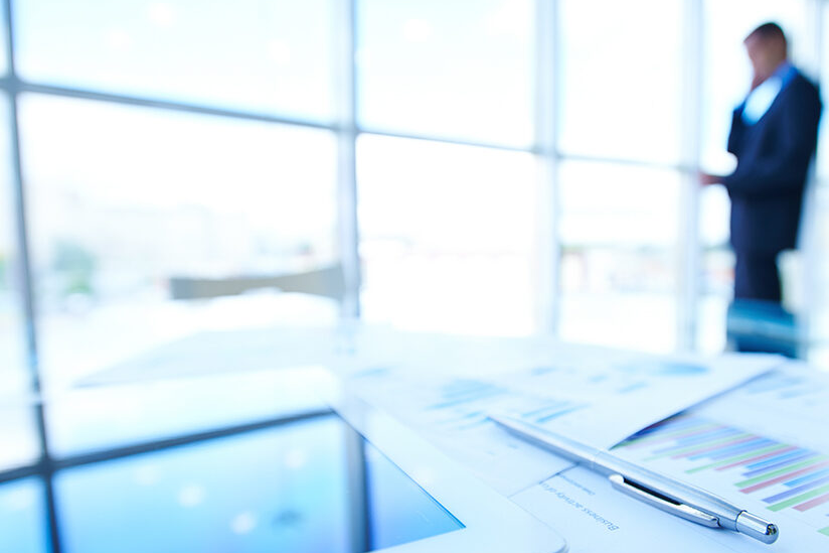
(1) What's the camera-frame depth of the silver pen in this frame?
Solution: 20.8 cm
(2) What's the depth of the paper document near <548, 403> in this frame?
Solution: 32.2 cm
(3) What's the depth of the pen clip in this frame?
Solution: 20.2 cm
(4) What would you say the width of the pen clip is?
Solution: 0.5 cm
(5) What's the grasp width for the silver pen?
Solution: 1.0 cm
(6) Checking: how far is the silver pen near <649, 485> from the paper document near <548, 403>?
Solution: 11.6 cm
